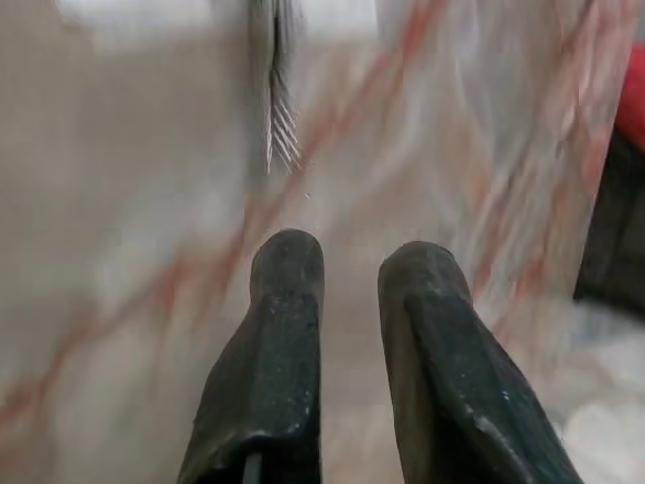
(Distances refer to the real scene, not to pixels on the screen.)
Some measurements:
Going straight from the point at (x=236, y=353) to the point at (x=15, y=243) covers 6.4 centimetres.
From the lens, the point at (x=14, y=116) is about 8.8 centimetres away.
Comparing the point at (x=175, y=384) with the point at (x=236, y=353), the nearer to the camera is the point at (x=236, y=353).
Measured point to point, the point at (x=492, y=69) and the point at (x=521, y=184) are 10.6 centimetres apart.
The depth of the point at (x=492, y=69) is 22.7 centimetres.
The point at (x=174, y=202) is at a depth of 12.1 centimetres.
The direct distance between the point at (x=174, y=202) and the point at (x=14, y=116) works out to 4.2 centimetres.
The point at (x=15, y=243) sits 9.5 centimetres from the camera.
